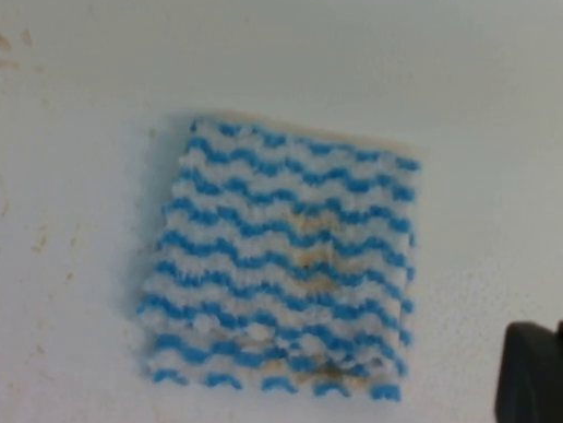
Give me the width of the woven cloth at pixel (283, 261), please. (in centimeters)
11.3 cm
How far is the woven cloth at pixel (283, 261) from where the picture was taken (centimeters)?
28.2 cm
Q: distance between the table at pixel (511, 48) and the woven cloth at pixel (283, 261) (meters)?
0.176 m
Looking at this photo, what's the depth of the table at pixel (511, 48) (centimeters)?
35.3 cm
